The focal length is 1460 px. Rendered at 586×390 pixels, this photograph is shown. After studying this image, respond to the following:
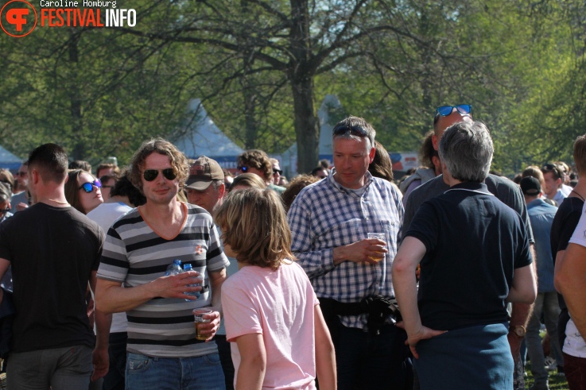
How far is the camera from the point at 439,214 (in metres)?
6.35

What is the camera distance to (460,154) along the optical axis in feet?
21.4

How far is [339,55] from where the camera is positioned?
108 ft

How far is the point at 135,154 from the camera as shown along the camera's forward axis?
750 centimetres

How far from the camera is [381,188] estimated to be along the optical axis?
9021 millimetres

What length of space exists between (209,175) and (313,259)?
6.29 ft

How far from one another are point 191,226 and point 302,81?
25.3 meters

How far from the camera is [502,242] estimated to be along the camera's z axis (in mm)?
6486

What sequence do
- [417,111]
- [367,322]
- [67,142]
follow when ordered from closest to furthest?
[367,322]
[417,111]
[67,142]

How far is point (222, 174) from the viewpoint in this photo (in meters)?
10.2

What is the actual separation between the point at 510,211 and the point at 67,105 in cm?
3170

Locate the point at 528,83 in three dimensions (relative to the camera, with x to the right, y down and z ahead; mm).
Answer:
(6413, -3033, 39798)

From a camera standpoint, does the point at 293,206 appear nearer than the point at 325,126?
Yes

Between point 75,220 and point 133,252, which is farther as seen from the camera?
point 75,220

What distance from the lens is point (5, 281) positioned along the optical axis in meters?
8.73

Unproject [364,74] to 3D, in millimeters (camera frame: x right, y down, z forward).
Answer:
(1602, -2705, 32701)

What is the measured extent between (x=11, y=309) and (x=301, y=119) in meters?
25.4

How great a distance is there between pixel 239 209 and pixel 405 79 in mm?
25034

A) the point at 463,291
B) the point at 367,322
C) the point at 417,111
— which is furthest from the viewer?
the point at 417,111

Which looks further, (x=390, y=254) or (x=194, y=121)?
(x=194, y=121)

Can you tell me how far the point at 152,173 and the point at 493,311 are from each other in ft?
6.13

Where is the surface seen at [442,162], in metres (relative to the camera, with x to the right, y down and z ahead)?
(0.73, -0.16, 7.10)

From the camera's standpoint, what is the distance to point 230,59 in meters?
30.1
